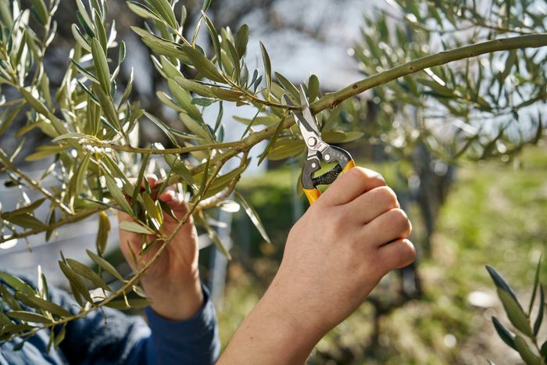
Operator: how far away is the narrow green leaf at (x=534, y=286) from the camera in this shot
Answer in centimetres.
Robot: approximately 70.0 centimetres
